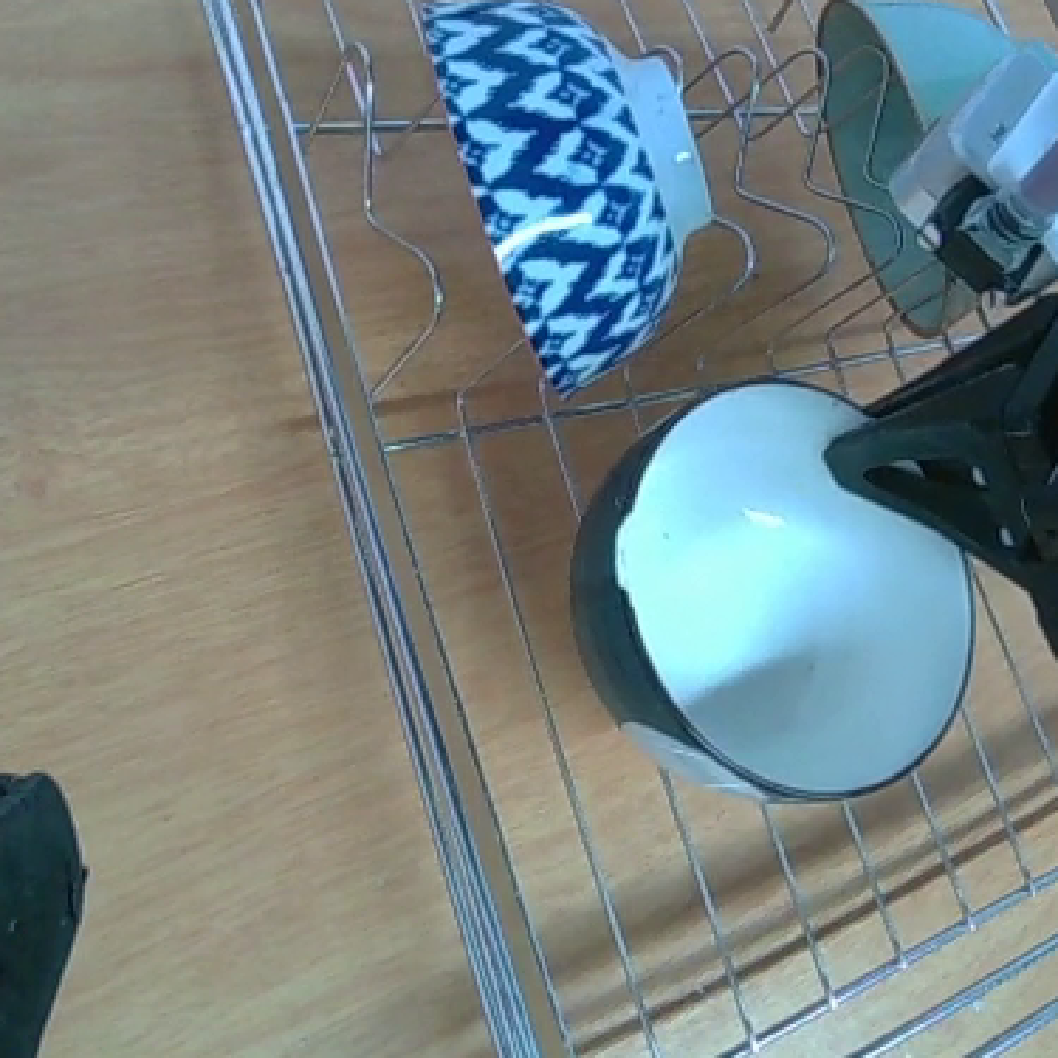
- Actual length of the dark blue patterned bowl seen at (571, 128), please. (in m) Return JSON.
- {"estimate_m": 0.092}
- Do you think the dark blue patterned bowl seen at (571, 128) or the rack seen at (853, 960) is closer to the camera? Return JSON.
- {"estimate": "dark blue patterned bowl"}
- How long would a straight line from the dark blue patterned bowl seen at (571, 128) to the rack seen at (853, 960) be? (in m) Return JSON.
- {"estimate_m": 0.274}
